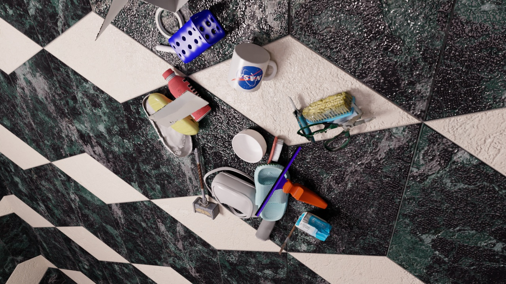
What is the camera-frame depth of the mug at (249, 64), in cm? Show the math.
Edge pixels: (229, 70), (277, 70)
Real size across the line of sight ≈ 12.4 cm
Apparent size = 277 − 229 = 48 px
Focal length ≈ 360 px
Distance from the camera = focal length × real size ÷ apparent size = 360 × 12.4 ÷ 48 = 93.0 cm
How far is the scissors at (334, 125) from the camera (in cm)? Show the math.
Edge pixels: (298, 130), (373, 119)
Real size across the line of sight ≈ 19.2 cm
Apparent size = √((373 − 298)² + (130 − 119)²) = 76 px
Distance from the camera = focal length × real size ÷ apparent size = 360 × 19.2 ÷ 76 = 90.9 cm
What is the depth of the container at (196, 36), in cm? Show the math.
Edge pixels: (174, 50), (217, 19)
Real size across the line of sight ≈ 14.0 cm
Apparent size = √((217 − 174)² + (50 − 19)²) = 53 px
Distance from the camera = focal length × real size ÷ apparent size = 360 × 14.0 ÷ 53 = 95.1 cm
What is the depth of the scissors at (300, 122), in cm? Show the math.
Edge pixels: (289, 97), (314, 142)
Real size across the line of sight ≈ 14.1 cm
Apparent size = √((314 − 289)² + (142 − 97)²) = 51 px
Distance from the camera = focal length × real size ÷ apparent size = 360 × 14.1 ÷ 51 = 99.5 cm
